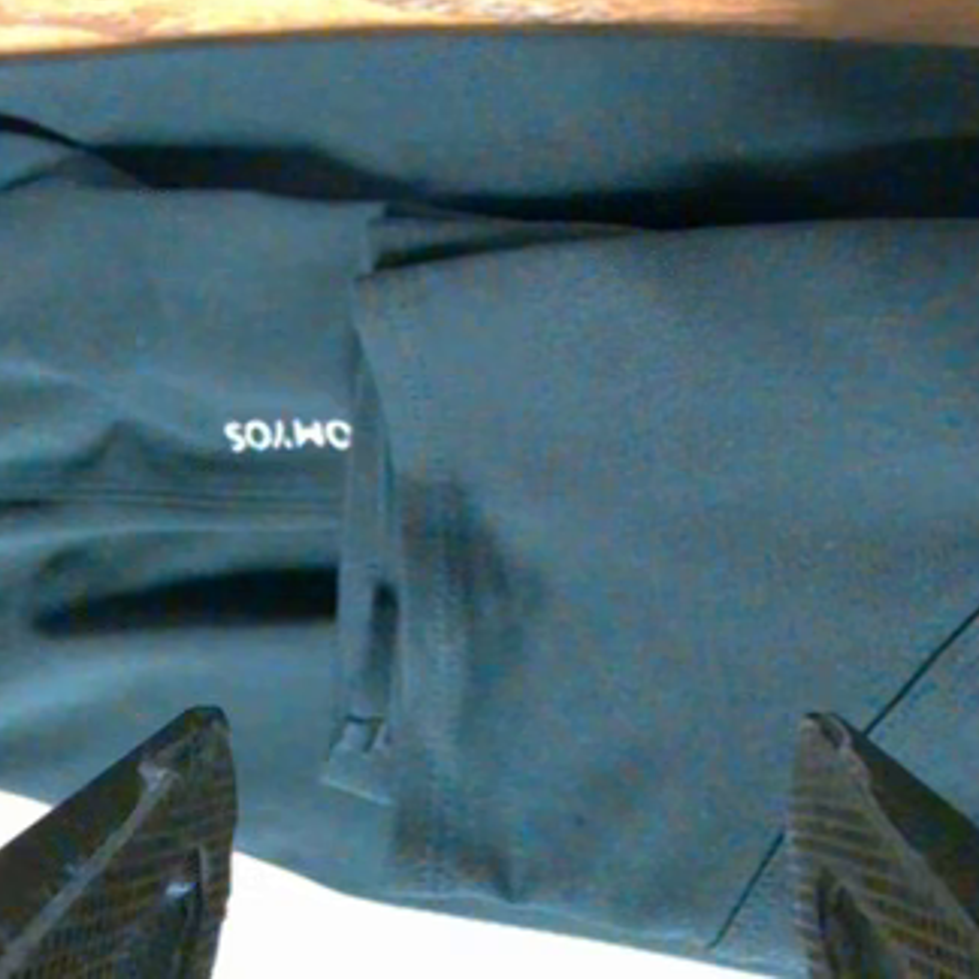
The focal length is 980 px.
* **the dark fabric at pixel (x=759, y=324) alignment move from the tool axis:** Right by 48mm, up by 9mm
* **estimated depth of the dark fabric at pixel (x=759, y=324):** 196mm
